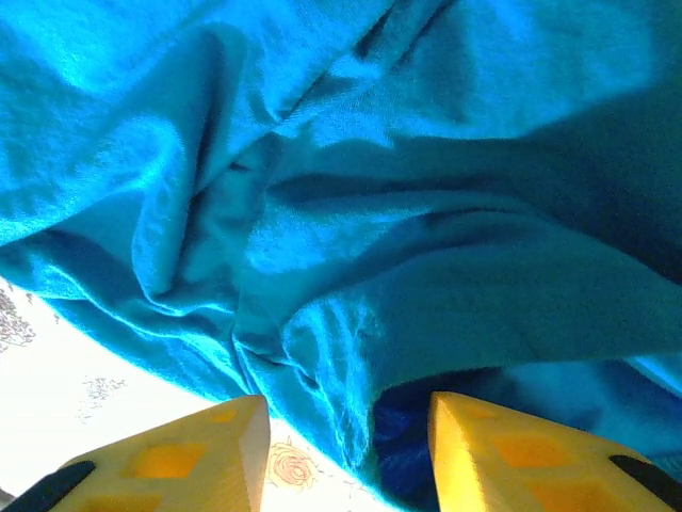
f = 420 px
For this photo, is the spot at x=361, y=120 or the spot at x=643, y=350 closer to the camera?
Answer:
Looks like the spot at x=643, y=350.
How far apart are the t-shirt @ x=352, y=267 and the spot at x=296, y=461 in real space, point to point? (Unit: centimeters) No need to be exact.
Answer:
Best guess: 10 centimeters.
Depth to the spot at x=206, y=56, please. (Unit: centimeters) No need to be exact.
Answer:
The depth is 11 centimeters.
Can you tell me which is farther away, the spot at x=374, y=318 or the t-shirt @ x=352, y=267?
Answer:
The t-shirt @ x=352, y=267 sits farther back.
